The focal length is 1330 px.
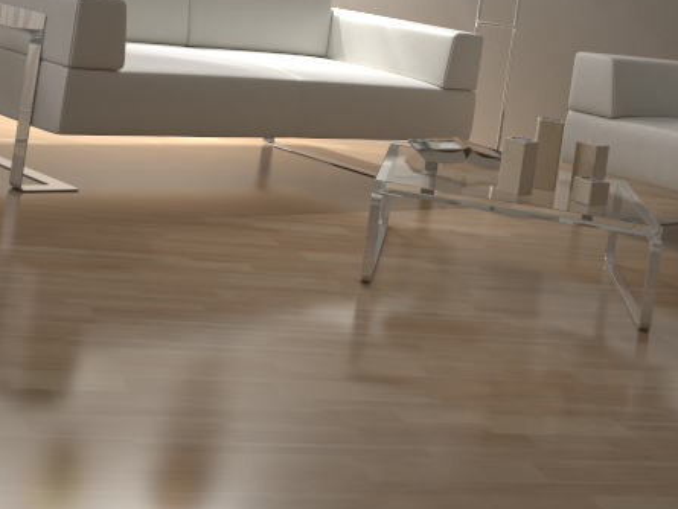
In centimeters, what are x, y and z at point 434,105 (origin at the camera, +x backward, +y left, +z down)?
(-471, -34, -52)

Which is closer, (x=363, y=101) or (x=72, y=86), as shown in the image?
(x=72, y=86)

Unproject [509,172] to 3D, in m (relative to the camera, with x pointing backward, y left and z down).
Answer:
(-3.43, -0.43, -0.21)

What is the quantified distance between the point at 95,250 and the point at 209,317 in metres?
0.53

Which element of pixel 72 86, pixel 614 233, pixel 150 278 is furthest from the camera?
pixel 614 233

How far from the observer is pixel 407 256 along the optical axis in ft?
12.3

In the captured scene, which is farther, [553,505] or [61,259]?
[61,259]

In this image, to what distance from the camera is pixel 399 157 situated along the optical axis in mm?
3772

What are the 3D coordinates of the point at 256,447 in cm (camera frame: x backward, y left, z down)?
(-221, 13, 29)

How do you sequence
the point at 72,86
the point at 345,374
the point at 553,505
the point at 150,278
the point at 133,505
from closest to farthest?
the point at 133,505 → the point at 553,505 → the point at 345,374 → the point at 150,278 → the point at 72,86

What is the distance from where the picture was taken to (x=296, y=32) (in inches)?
197

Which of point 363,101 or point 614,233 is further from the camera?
point 363,101

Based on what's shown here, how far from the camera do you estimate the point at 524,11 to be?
6.13 meters

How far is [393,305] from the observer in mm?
3199

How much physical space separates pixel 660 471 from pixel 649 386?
50 centimetres

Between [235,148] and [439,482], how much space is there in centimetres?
311

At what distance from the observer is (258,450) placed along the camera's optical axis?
220cm

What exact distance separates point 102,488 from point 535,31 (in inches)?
180

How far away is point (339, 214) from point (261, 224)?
40cm

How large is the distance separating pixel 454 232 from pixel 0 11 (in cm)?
152

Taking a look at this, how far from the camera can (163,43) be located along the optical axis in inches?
180

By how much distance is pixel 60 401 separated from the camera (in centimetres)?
226

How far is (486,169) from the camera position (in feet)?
12.4
